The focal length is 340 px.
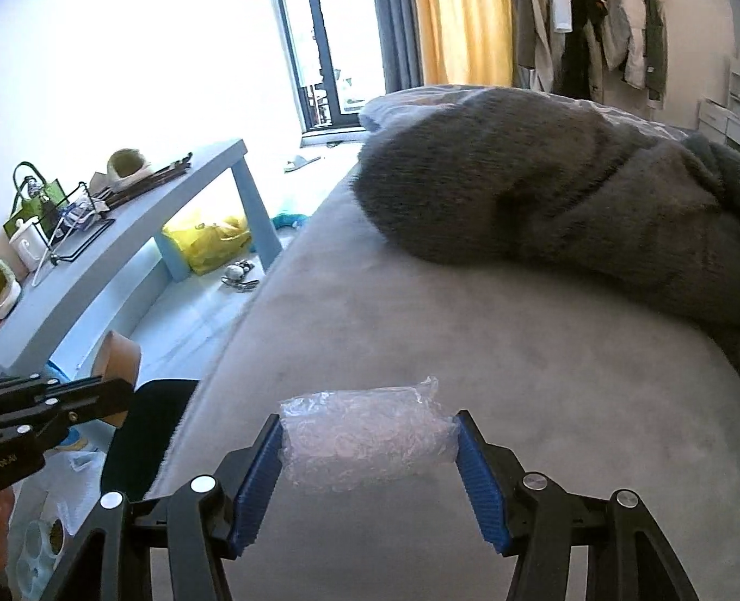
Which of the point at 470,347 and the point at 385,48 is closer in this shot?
the point at 470,347

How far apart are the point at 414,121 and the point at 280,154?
1961 millimetres

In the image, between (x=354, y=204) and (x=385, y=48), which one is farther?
(x=385, y=48)

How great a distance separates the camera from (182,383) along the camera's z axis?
0.415 meters

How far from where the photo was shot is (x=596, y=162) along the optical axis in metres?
0.200

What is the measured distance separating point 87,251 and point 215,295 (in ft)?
1.958

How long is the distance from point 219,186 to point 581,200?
1.286 metres

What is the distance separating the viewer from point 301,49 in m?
1.731

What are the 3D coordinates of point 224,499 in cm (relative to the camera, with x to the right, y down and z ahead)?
(-3.5, 4.7, 6.4)

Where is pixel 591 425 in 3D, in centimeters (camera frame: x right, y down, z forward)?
(13.2, 7.1, 15.6)

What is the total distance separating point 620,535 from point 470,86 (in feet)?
3.134

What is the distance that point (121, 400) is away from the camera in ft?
0.415

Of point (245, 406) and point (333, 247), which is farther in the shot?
point (333, 247)

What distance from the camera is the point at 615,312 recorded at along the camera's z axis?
221 mm

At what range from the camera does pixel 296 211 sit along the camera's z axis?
1.347 m

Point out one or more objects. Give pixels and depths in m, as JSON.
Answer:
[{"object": "yellow bag", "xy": [208, 241], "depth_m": 1.078}, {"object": "light-blue table", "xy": [114, 257], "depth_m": 0.422}]

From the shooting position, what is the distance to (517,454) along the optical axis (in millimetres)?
150

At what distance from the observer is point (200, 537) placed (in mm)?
48
